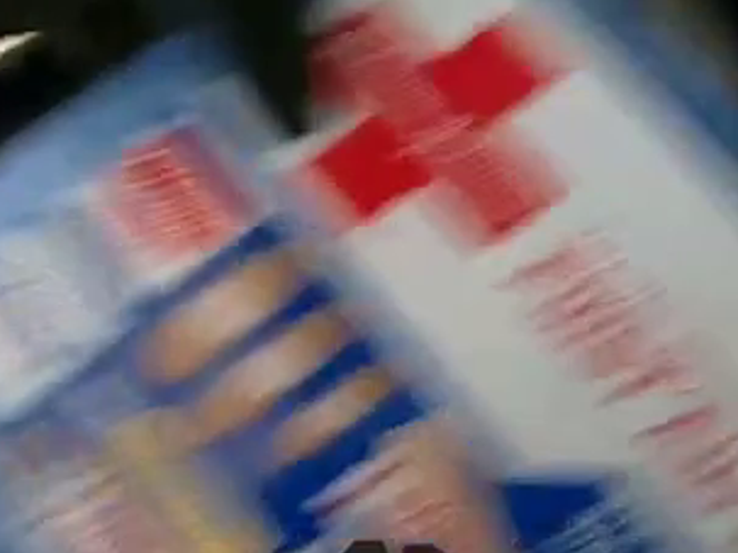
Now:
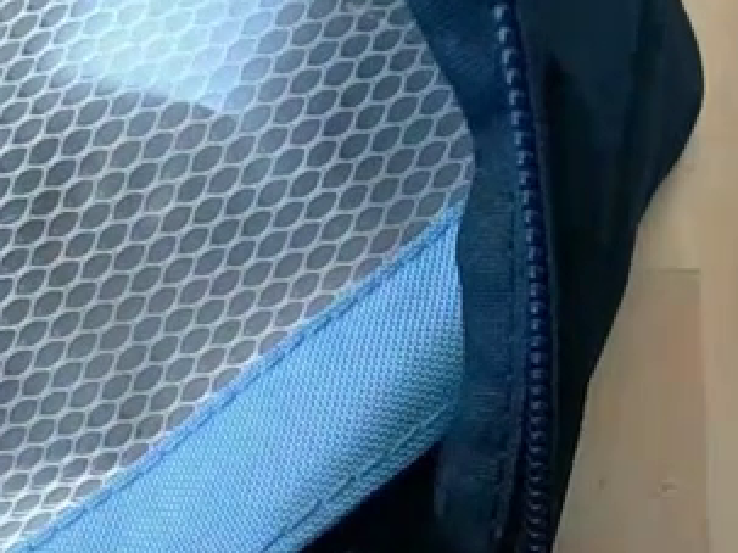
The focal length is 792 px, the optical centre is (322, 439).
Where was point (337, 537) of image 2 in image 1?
moved
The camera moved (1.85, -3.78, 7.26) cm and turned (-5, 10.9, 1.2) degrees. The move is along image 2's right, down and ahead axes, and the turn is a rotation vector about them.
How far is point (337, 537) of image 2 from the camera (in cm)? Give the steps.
Match in image 1: it moved, so can't triangulate
Depth ≈ 10.9 cm
